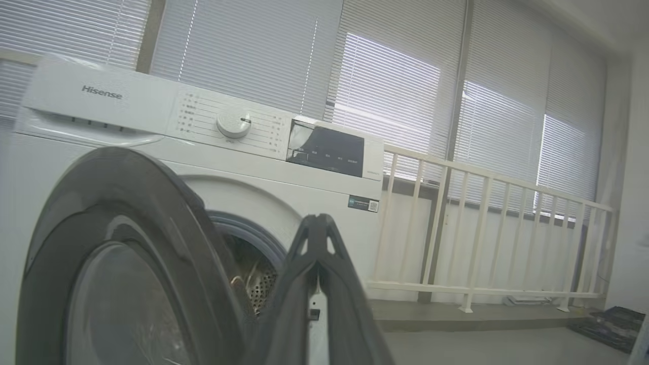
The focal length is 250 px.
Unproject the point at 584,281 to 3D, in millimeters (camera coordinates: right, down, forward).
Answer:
(1783, 704, 1616)

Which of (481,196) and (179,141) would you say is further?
(481,196)

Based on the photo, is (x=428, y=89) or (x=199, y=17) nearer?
(x=199, y=17)

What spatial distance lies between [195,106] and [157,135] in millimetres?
72

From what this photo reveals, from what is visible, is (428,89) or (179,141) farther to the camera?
(428,89)

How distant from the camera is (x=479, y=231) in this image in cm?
143.0

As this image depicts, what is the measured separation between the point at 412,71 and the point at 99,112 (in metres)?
1.466

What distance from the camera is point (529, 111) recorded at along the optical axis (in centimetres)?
168.0

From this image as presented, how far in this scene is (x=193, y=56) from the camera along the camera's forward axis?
44.10 inches

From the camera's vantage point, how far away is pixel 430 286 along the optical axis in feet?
4.573

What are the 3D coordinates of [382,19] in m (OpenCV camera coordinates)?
(0.334, -0.887, 1.387)

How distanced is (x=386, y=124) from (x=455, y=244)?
769 mm

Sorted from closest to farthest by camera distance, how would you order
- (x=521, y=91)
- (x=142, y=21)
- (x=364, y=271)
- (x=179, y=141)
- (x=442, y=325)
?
(x=179, y=141) < (x=364, y=271) < (x=142, y=21) < (x=442, y=325) < (x=521, y=91)

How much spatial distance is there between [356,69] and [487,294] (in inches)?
58.77

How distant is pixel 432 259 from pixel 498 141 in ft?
2.940

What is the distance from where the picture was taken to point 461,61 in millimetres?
1533

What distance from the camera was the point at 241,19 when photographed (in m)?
1.178

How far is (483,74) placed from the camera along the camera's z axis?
1.580m

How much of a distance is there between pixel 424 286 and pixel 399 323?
0.239 m

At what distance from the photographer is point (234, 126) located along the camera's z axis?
15.63 inches

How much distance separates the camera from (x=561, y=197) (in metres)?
1.532

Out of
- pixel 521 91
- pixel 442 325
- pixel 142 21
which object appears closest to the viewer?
pixel 142 21

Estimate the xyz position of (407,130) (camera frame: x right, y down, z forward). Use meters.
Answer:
(0.477, -0.268, 1.416)
